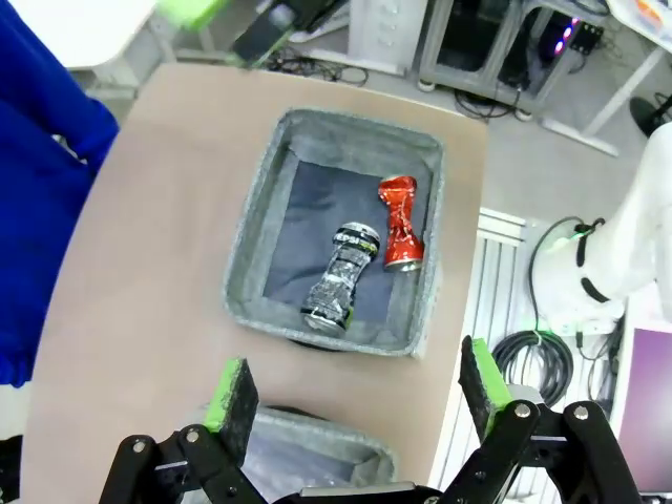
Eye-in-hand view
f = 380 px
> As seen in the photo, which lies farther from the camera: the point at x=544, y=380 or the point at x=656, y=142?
point at x=544, y=380
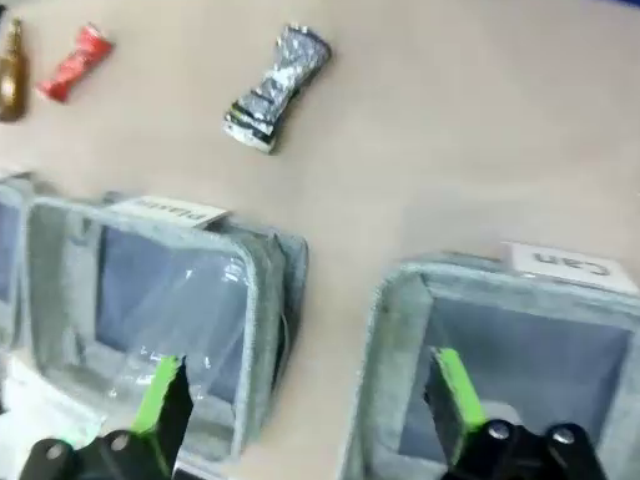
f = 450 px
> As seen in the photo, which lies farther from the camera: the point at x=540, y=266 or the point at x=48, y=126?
point at x=48, y=126
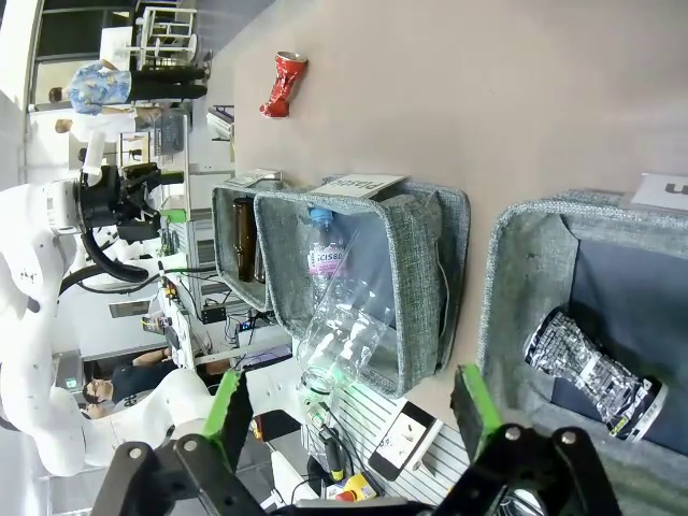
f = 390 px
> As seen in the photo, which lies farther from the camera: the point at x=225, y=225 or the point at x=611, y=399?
point at x=225, y=225
